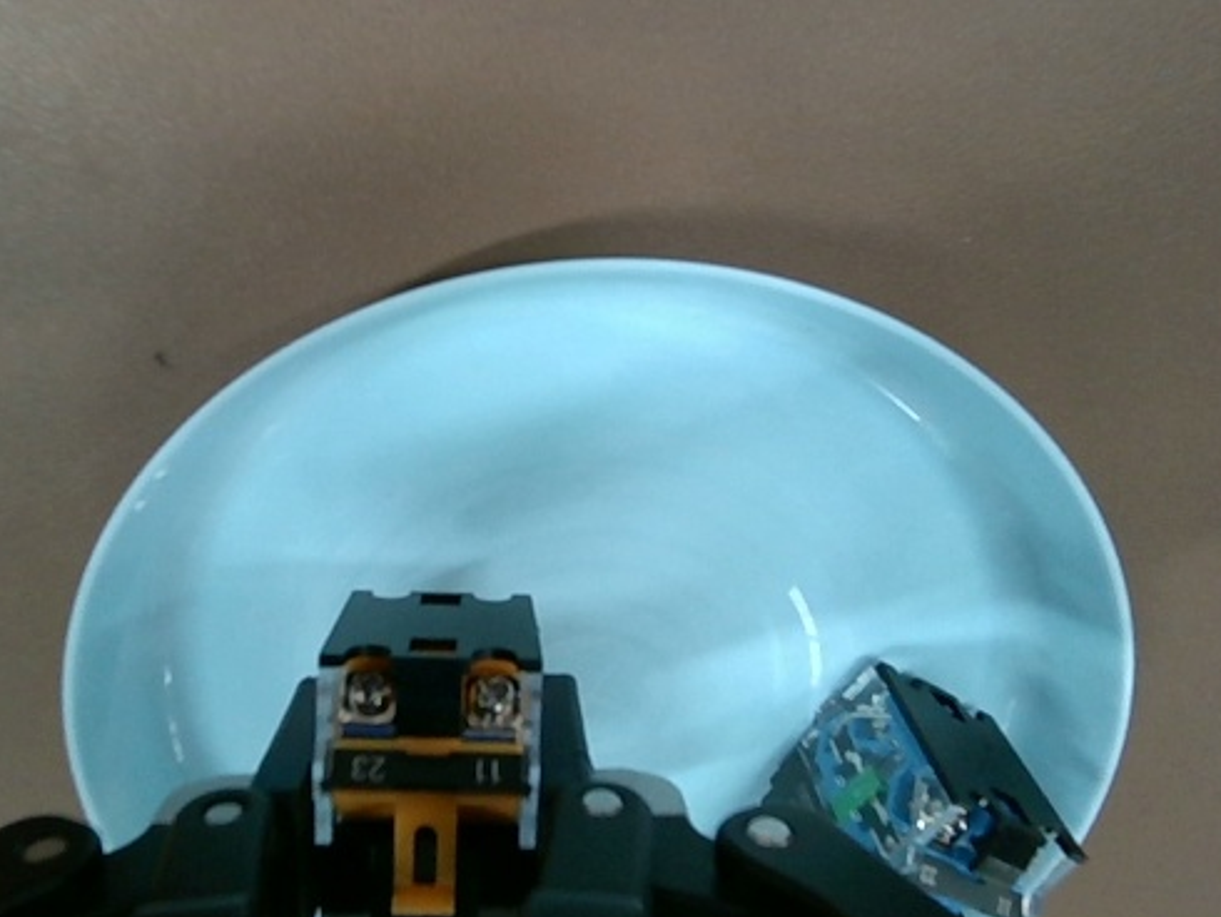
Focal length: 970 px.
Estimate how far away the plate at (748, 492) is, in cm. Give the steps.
True size ≈ 17.5 cm
Edge pixels: (94, 553), (1113, 546)
Size in the image = √((1113 − 94)² + (553 − 546)²) = 1019 px
Distance = focal length × true size / size in the image = 970 × 17.5 / 1019 = 16.7 cm
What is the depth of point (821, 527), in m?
0.181
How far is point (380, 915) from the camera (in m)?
0.113
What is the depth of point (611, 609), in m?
0.190
